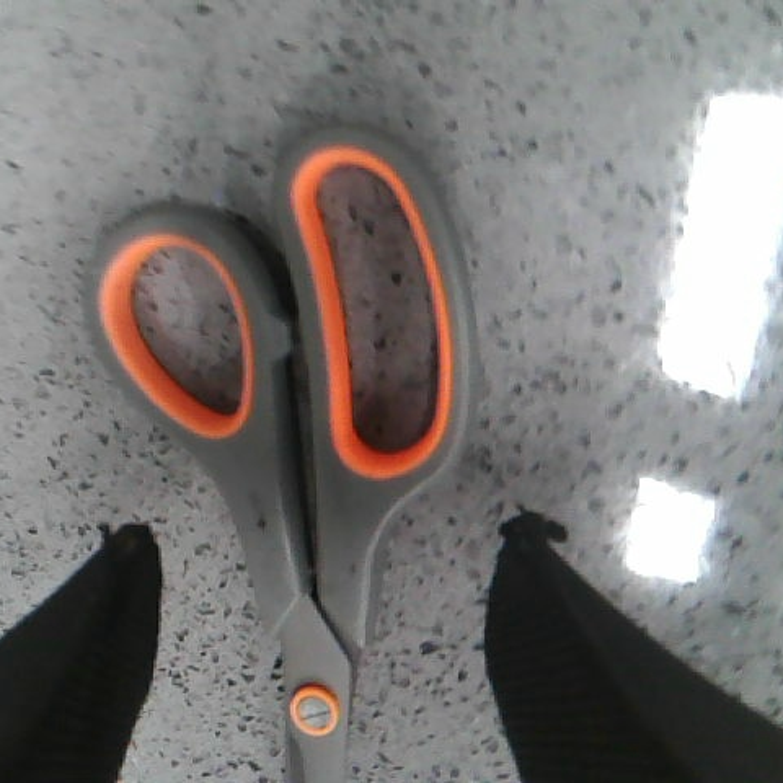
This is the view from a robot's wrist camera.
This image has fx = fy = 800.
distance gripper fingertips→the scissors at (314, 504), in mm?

That's about 54 millimeters.

